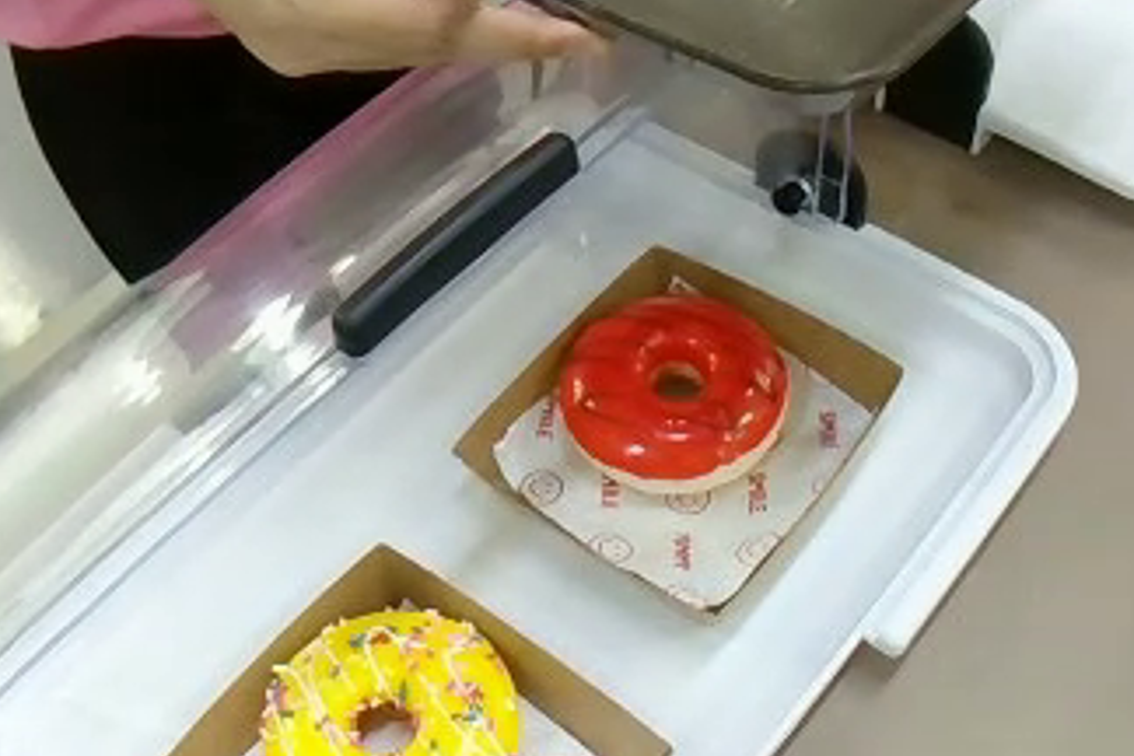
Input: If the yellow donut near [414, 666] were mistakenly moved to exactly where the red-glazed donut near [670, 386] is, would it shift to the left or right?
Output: right
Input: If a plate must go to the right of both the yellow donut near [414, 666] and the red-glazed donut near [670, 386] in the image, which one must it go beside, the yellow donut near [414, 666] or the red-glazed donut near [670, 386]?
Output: the red-glazed donut
